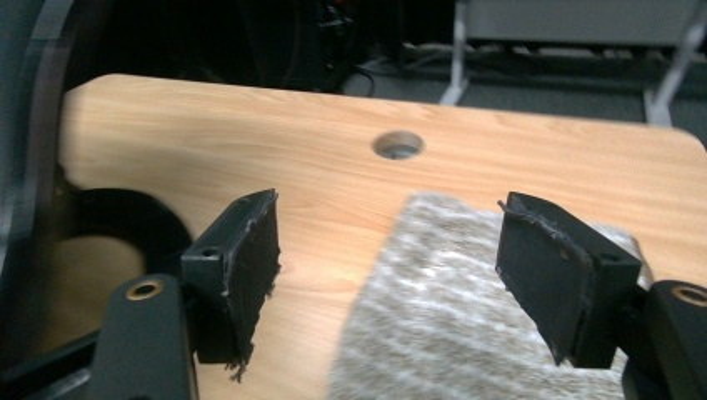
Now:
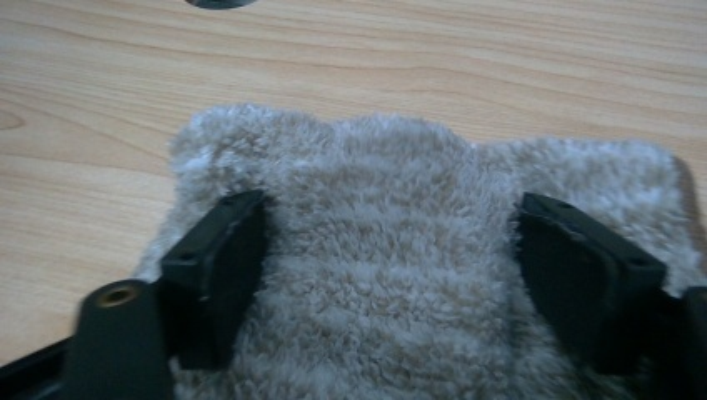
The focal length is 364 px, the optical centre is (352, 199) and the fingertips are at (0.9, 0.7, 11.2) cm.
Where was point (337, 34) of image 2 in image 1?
[454, 173]
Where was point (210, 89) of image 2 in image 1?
[395, 196]
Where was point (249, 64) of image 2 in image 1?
[411, 185]
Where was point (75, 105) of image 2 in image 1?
[334, 199]
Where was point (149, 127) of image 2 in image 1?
[369, 211]
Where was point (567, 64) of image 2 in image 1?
[582, 194]
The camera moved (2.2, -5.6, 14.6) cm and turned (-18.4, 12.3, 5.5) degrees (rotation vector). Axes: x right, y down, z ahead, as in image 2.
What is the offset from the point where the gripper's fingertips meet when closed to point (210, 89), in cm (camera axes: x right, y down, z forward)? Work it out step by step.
In image 1: (395, 196)
Lens distortion: small
With the camera's turn undone = (395, 196) rotated by (18.4, -12.3, -5.5) degrees = (310, 74)
Disparity in x = 310 - 210 = 100 px
Pixels from centre = 310 - 352 = -42 px
Depth = (focal length · move right - pixels from centre · move ahead) / disparity = (364 · 2.2 - (-42) · 14.6) / 100 = (800.8 - (-613.2)) / 100 = 1414 / 100 = 14.1 cm
Right of the camera = (x - centre x) · depth / focal length = (210 - 352) · 14.1 / 364 = -5.5 cm
Down from the camera = (y - centre y) · depth / focal length = (89 - 199) · 14.1 / 364 = -4.3 cm
From the fingertips = (right, down, depth) - fingertips = (-5.5, -4.3, 14.1) - (0.9, 0.7, 11.2) = (-6.4, -5.0, 2.9) cm
Between the fingers? no
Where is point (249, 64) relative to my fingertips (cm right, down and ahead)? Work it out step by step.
In image 1: (411, 185)
Lens distortion: small
With the camera's turn undone = (411, 185) rotated by (18.4, -12.3, -5.5) degrees = (325, 61)
Disparity in x = 325 - 249 = 76 px
Pixels from centre = 325 - 352 = -27 px
Depth = (focal length · move right - pixels from centre · move ahead) / disparity = (364 · 2.2 - (-27) · 14.6) / 76 = (800.8 - (-394.2)) / 76 = 1195 / 76 = 15.7 cm
Right of the camera = (x - centre x) · depth / focal length = (249 - 352) · 15.7 / 364 = -4.4 cm
Down from the camera = (y - centre y) · depth / focal length = (64 - 199) · 15.7 / 364 = -5.8 cm
From the fingertips = (right, down, depth) - fingertips = (-4.4, -5.8, 15.7) - (0.9, 0.7, 11.2) = (-5.3, -6.5, 4.5) cm
Between the fingers? no
